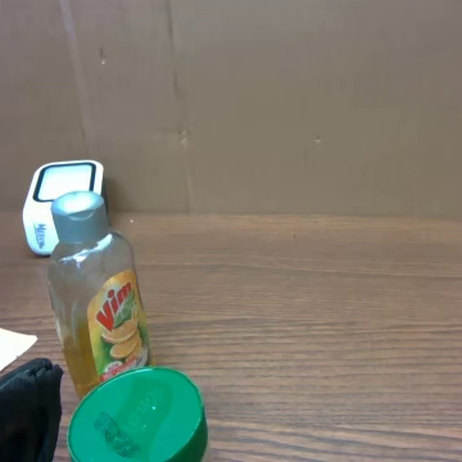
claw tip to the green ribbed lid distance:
144 millimetres
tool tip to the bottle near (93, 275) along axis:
153 millimetres
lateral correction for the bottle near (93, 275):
left
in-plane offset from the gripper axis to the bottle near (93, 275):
left by 116 millimetres and down by 64 millimetres
